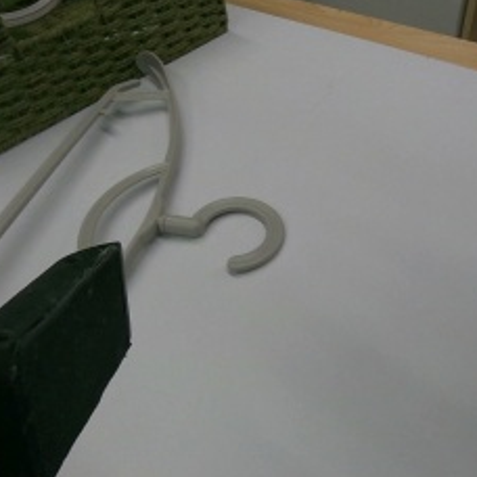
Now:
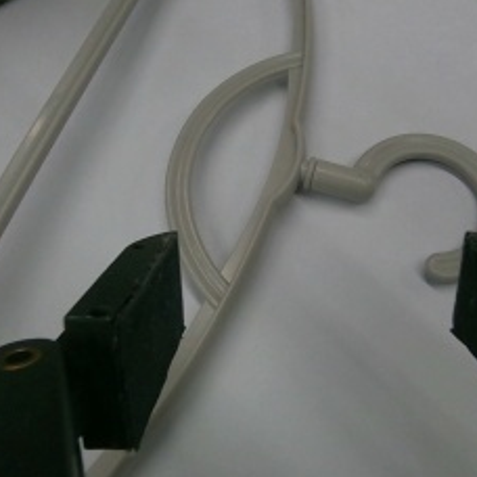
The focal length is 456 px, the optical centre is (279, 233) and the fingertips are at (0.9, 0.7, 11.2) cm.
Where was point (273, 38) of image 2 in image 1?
[157, 157]
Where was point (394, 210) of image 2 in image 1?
[216, 239]
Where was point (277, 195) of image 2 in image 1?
[140, 234]
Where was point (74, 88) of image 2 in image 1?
[29, 191]
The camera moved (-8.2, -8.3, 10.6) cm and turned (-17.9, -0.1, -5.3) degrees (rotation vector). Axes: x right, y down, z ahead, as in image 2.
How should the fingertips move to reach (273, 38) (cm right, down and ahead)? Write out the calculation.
In image 1: (157, 157)
Lens distortion: small
Corrected for the turn = (157, 157) rotated by (17.9, 0.1, 5.3) degrees = (159, -16)
Shift in x = 159 - 273 = -114 px
Pixels from centre = 159 - 279 = -120 px
Depth = (focal length * move right - pixels from centre * move ahead) / shift = (456 * (-8.2) - (-120) * 10.6) / (-114) = (-3739.2 - (-1272)) / (-114) = -2467.2 / (-114) = 21.6 cm
Right of the camera = (x - centre x) * depth / focal length = (273 - 279) * 21.6 / 456 = -0.3 cm
Down from the camera = (y - centre y) * depth / focal length = (38 - 233) * 21.6 / 456 = -9.2 cm
Offset = (right, down, depth) - fingertips = (-0.3, -9.2, 21.6) - (0.9, 0.7, 11.2) = (-1.2, -9.9, 10.4) cm
Would closing now pinch that exact spot? no
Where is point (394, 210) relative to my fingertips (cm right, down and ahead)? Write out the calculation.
In image 1: (216, 239)
Lens distortion: small
Corrected for the turn = (216, 239) rotated by (17.9, 0.1, 5.3) degrees = (220, 86)
Shift in x = 220 - 394 = -174 px
Pixels from centre = 220 - 279 = -59 px
Depth = (focal length * move right - pixels from centre * move ahead) / shift = (456 * (-8.2) - (-59) * 10.6) / (-174) = (-3739.2 - (-625.4)) / (-174) = -3113.8 / (-174) = 17.9 cm
Right of the camera = (x - centre x) * depth / focal length = (394 - 279) * 17.9 / 456 = 4.5 cm
Down from the camera = (y - centre y) * depth / focal length = (210 - 233) * 17.9 / 456 = -0.9 cm
Offset = (right, down, depth) - fingertips = (4.5, -0.9, 17.9) - (0.9, 0.7, 11.2) = (3.6, -1.6, 6.7) cm
Would closing now pinch that exact spot? no
